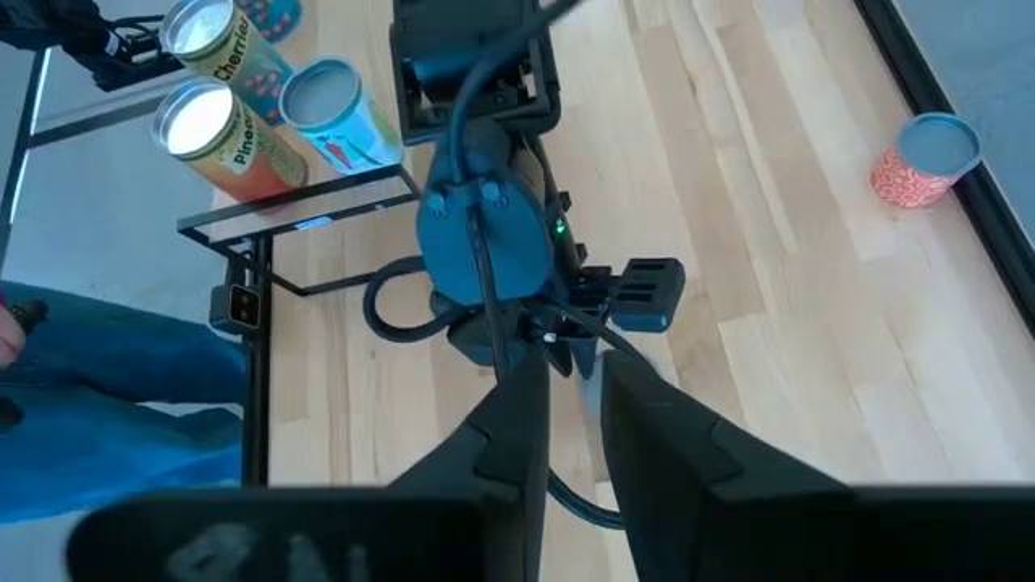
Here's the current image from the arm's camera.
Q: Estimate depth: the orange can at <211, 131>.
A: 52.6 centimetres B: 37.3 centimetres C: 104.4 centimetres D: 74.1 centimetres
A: B
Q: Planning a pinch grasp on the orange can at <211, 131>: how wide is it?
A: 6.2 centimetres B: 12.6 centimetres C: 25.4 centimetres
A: A
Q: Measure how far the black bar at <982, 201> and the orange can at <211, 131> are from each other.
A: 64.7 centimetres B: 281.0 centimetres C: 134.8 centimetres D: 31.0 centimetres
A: A
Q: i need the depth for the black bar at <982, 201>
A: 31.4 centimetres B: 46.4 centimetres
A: B
